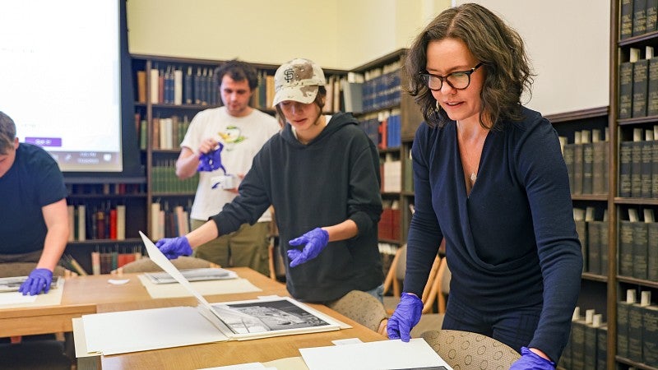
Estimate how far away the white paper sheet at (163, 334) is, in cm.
148.0
